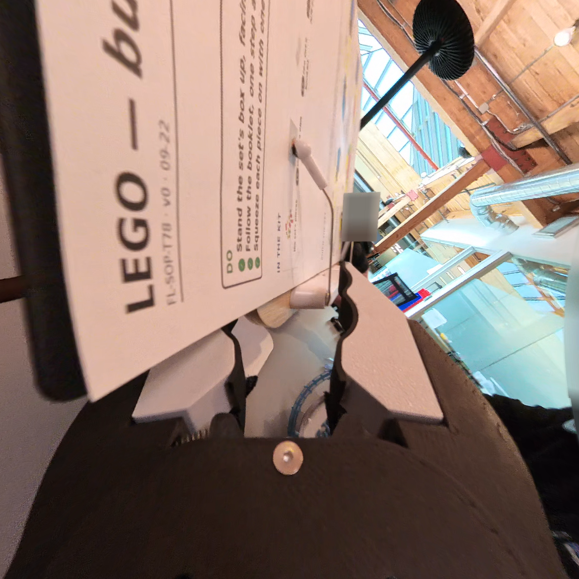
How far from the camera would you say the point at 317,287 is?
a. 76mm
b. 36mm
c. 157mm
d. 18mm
c
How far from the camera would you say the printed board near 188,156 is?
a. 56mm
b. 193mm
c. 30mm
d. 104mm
a
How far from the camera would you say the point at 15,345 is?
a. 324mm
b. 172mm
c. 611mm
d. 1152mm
b
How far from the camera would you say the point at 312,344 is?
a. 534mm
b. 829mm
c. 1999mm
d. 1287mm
a
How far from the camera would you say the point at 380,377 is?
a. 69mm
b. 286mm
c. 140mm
a
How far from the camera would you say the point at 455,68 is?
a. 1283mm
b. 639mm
a
